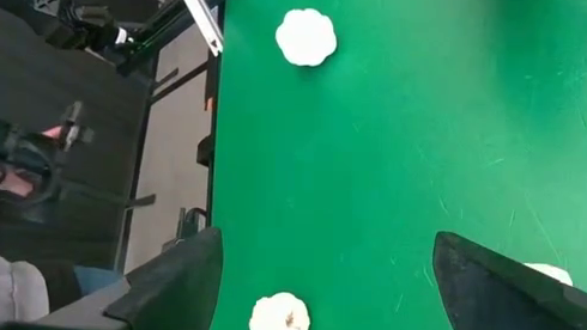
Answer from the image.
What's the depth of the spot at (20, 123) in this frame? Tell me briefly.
Approximately 190.6 centimetres.
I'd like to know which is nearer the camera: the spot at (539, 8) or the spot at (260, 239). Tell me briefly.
the spot at (539, 8)
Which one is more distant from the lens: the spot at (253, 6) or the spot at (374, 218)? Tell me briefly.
the spot at (253, 6)
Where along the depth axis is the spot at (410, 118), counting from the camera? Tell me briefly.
Looks like 32.8 centimetres.
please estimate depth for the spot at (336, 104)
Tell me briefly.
The depth is 38.6 centimetres.
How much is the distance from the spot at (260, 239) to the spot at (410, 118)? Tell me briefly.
Roughly 18.0 centimetres in a straight line.
